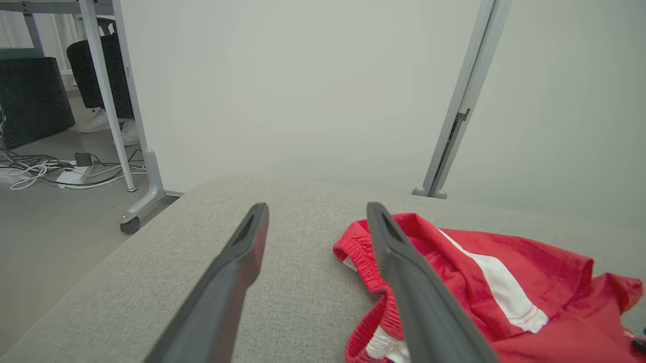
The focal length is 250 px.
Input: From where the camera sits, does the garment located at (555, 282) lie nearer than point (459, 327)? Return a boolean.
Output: false
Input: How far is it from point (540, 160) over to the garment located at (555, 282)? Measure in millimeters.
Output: 687 millimeters
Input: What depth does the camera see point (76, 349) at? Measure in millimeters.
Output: 185 millimeters
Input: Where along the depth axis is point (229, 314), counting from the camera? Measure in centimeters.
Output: 6.3 centimeters
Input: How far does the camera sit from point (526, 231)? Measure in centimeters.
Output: 39.6 centimeters
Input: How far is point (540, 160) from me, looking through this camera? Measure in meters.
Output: 0.740 meters
